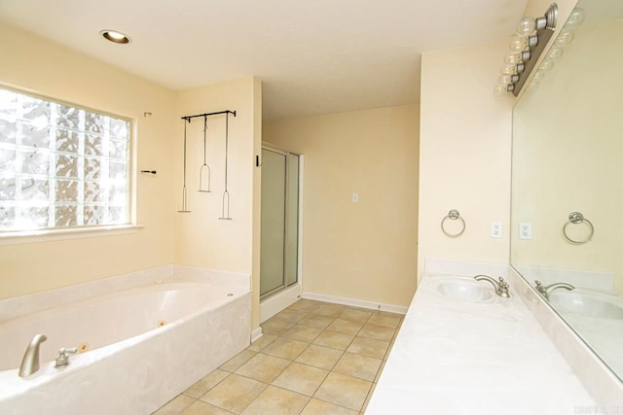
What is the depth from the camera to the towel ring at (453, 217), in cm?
199.5
